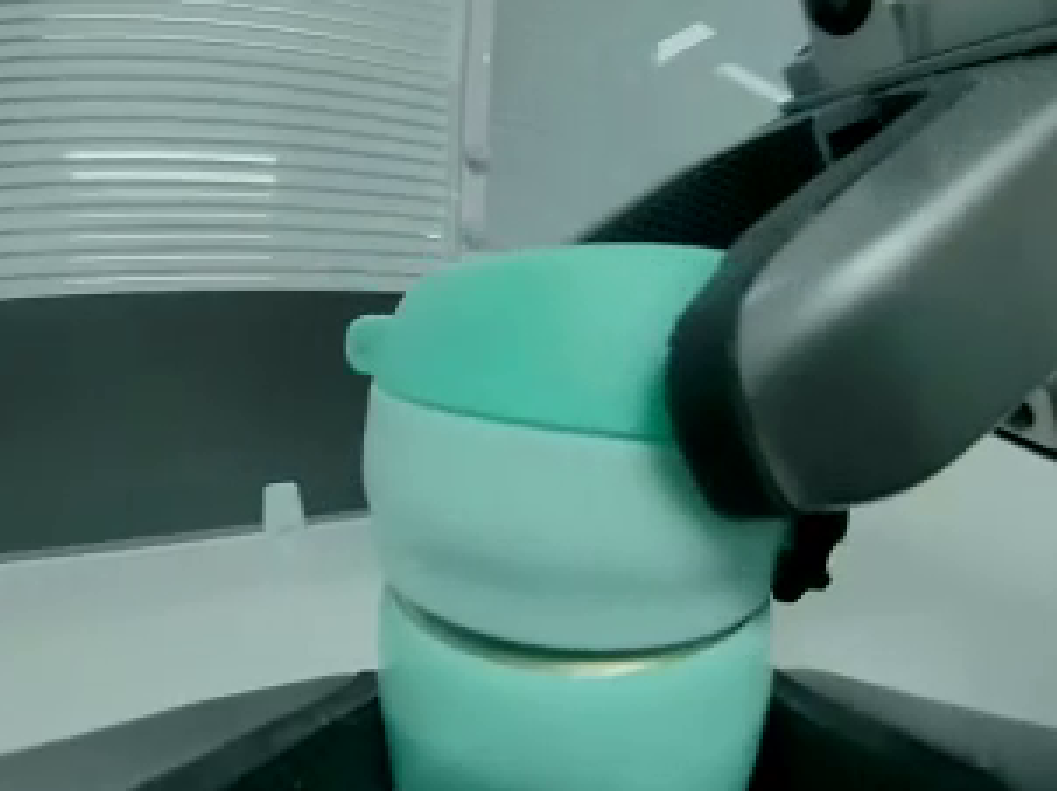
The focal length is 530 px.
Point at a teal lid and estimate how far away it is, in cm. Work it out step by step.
Location: (554, 341)
Edge pixels: (519, 420), (539, 250)
Size in the image = √((539 - 519)² + (420 - 250)²) = 171 px
Actual size ≈ 1.7 cm
Distance = focal length × actual size / size in the image = 530 × 1.7 / 171 = 5.3 cm
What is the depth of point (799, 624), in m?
0.375
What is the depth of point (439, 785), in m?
0.065
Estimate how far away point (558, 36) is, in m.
0.631
